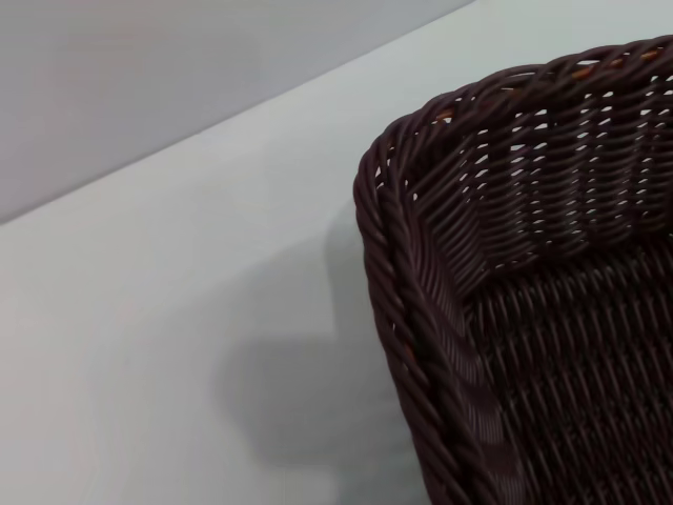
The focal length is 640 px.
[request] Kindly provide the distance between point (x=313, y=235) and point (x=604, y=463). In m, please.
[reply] 0.189
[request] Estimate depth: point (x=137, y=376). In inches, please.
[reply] 13.6
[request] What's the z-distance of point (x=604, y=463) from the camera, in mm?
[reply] 301
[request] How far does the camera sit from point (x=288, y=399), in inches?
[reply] 13.1
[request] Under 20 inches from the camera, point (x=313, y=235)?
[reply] Yes.
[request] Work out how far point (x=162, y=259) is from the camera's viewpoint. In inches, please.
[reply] 14.8
